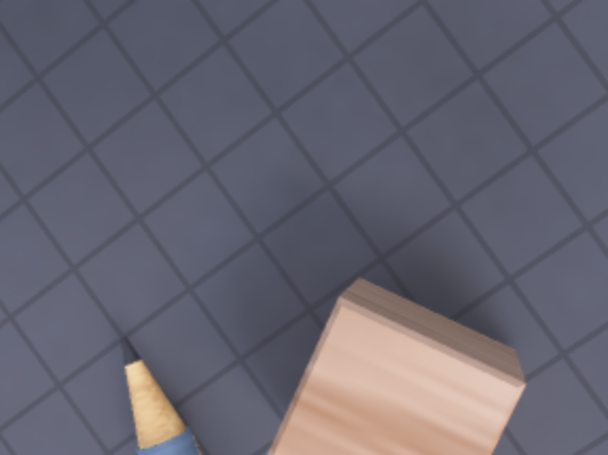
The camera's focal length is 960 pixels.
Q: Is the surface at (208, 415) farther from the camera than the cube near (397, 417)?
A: yes
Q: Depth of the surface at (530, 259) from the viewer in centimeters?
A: 20.6
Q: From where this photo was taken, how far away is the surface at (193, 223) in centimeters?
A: 21.8
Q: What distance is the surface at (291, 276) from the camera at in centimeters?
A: 21.5
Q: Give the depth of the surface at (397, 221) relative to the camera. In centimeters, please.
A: 21.0
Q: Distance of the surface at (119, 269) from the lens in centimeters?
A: 22.1
